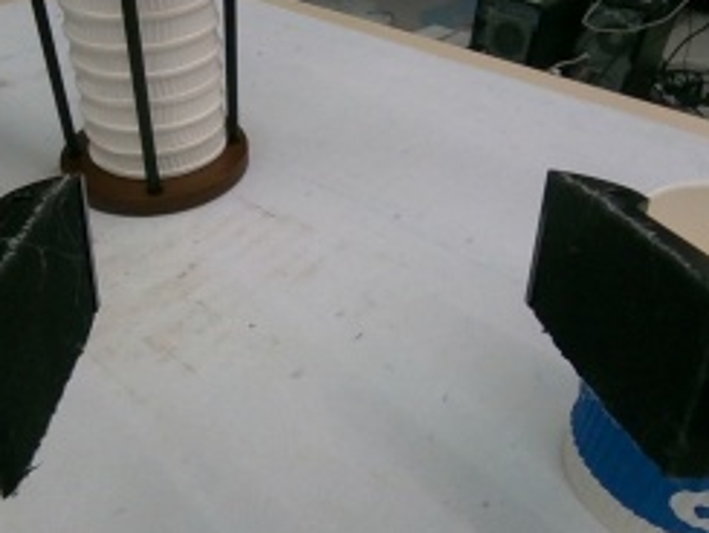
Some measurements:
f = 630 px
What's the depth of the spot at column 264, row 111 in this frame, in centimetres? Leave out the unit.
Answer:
41.1
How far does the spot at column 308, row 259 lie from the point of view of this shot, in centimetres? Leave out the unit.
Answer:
29.8
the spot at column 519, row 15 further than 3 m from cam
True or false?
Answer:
false
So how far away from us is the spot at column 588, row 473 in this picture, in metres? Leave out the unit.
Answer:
0.208
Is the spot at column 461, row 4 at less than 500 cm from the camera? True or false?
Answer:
true
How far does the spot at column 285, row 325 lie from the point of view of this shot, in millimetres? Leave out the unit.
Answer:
264
